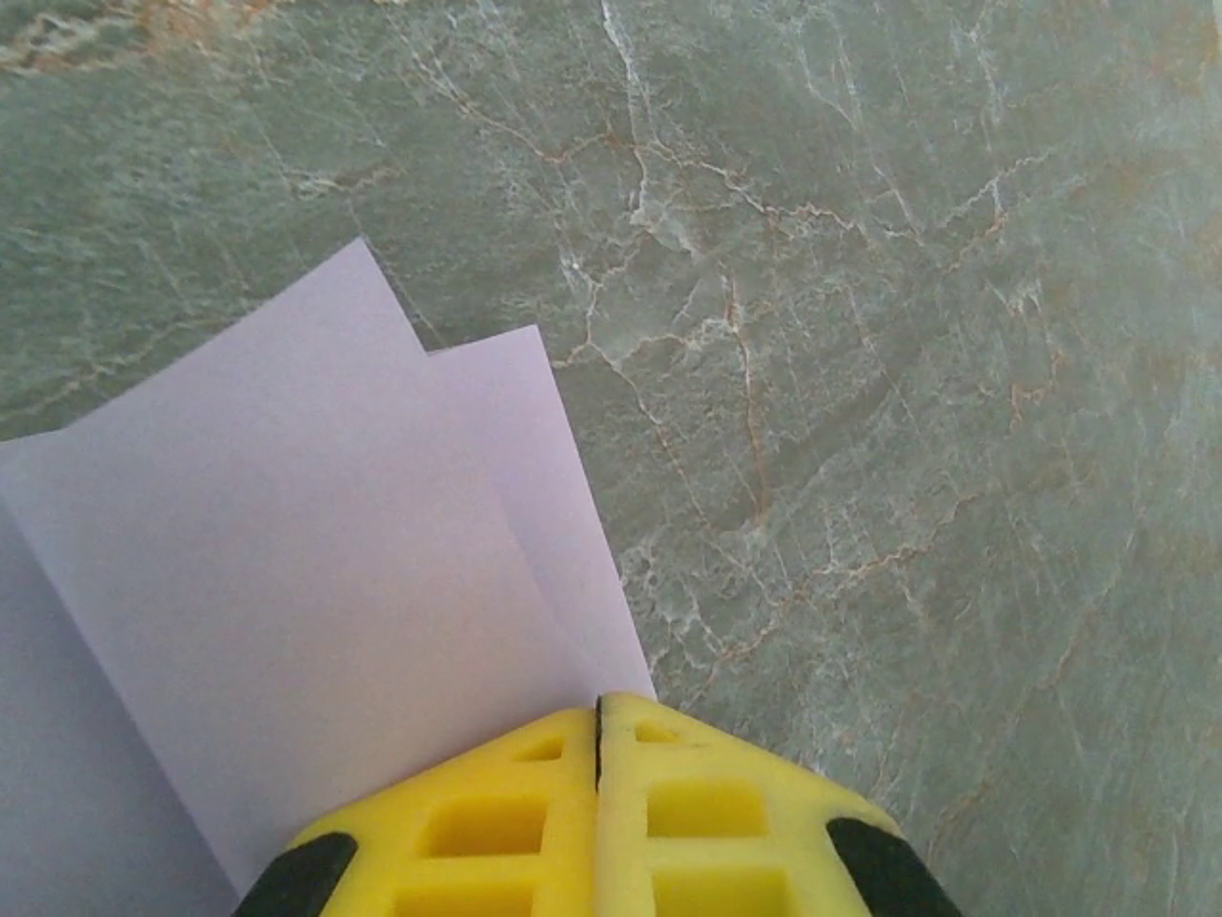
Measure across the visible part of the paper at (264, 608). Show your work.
Real size ≈ 4.3 cm
Endpoints: (118, 698), (487, 473)
Size in pixels = sqrt((487 - 118)^2 + (698 - 473)^2) = 432 px
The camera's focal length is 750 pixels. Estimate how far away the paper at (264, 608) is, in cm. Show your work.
Distance from the camera = focal length * real size / size in pixels = 750 * 4.3 / 432 = 7.5 cm
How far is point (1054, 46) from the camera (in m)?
0.252
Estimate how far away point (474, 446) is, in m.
0.091
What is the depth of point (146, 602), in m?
0.068
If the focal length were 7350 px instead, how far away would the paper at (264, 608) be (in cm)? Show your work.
Distance from the camera = focal length * real size / size in pixels = 7350 * 4.3 / 432 = 73.2 cm
